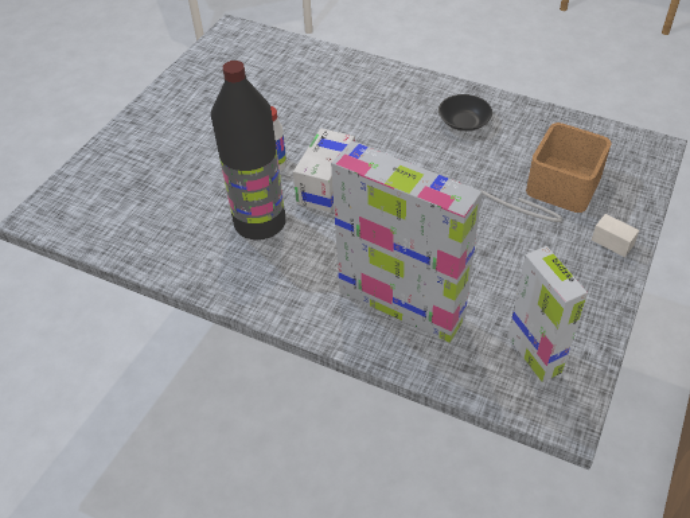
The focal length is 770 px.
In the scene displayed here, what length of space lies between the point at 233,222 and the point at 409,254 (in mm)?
376

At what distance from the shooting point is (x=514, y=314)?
109.9 cm

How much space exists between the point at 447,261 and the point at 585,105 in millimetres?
1667

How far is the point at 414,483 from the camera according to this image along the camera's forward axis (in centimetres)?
165.6

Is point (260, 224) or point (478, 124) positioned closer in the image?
point (260, 224)

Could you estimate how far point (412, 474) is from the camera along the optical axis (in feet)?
5.48

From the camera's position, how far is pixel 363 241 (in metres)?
1.09

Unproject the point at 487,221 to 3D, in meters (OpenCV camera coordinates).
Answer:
(0.243, -0.064, 1.306)

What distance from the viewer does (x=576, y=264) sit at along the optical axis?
4.056ft

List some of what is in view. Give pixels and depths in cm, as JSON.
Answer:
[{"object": "bowl", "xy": [464, 112], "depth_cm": 149.1}, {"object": "bin", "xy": [572, 158], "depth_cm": 138.1}, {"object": "box", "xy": [404, 238], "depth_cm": 103.6}, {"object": "bottle", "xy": [248, 155], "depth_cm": 115.6}]

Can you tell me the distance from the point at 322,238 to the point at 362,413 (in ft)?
2.04

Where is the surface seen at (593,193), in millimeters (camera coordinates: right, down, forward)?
(438, -116, 1334)

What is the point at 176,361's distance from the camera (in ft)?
6.19

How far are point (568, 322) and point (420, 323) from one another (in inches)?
9.44

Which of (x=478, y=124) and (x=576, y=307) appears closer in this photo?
(x=576, y=307)

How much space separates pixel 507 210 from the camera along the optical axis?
1.32m

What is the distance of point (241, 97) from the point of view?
1.10 meters
